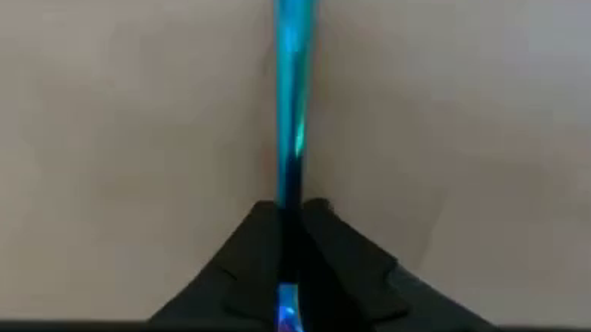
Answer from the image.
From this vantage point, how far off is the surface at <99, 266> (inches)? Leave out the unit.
4.6
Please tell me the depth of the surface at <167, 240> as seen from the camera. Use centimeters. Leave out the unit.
11.5
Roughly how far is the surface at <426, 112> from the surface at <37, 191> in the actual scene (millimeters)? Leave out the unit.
91
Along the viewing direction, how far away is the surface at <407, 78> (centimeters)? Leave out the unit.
10.5
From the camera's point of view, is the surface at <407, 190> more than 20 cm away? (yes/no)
No
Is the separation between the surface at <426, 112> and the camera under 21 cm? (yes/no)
Yes
